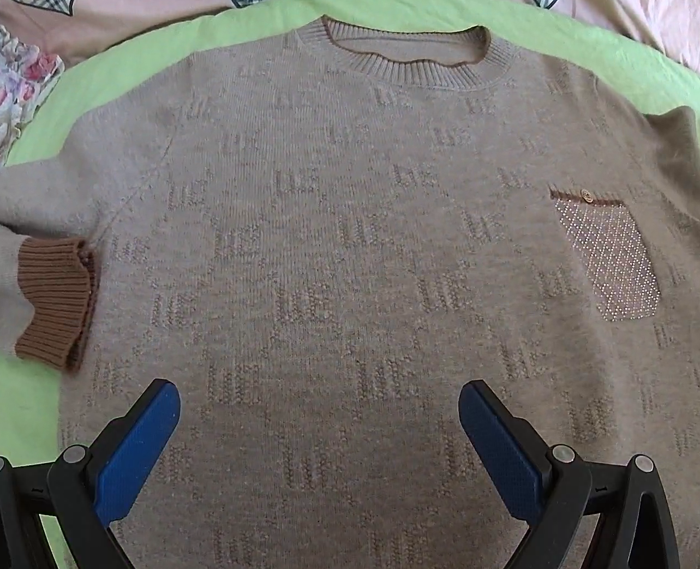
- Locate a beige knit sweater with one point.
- (x=326, y=223)
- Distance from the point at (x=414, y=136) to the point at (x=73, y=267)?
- Close to 21.9 cm.
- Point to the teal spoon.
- I can't see the teal spoon here.
